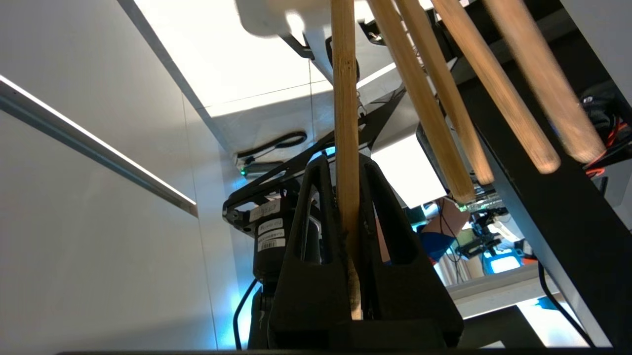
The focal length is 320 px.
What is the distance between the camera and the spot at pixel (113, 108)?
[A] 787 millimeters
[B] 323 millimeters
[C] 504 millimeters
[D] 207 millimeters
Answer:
C
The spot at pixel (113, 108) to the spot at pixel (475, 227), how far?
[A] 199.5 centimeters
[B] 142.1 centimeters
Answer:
A
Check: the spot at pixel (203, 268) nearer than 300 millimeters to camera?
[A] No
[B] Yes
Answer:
A
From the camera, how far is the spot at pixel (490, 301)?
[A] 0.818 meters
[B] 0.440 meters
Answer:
A
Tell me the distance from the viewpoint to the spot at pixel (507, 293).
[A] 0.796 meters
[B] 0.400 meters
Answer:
A
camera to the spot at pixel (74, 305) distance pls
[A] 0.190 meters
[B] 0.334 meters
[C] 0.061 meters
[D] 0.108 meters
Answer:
B
